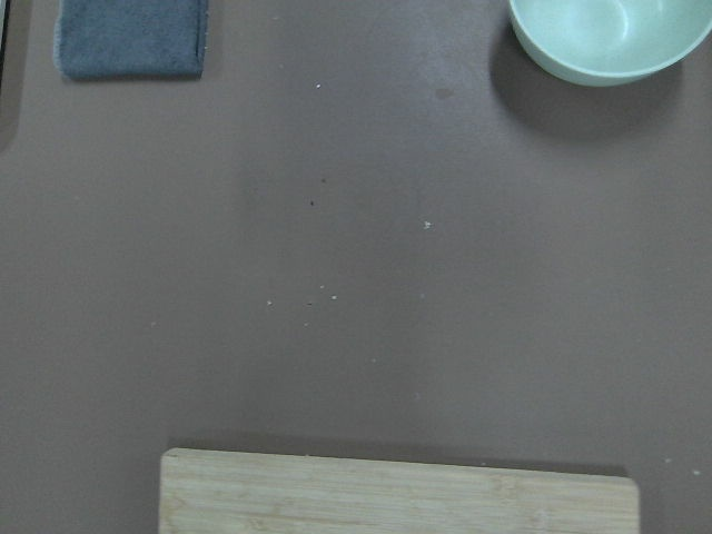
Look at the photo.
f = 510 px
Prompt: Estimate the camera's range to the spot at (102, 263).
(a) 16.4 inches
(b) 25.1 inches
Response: a

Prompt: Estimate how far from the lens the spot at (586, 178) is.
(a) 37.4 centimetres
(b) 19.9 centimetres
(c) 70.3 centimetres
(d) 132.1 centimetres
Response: a

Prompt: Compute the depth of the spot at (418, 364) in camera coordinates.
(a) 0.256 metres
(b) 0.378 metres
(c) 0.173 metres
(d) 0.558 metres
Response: b

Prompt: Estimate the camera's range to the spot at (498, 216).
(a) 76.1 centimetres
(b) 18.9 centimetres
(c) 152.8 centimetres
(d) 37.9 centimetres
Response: d

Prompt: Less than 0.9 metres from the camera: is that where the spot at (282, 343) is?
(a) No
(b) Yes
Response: b

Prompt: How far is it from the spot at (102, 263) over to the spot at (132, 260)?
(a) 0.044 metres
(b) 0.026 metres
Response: b

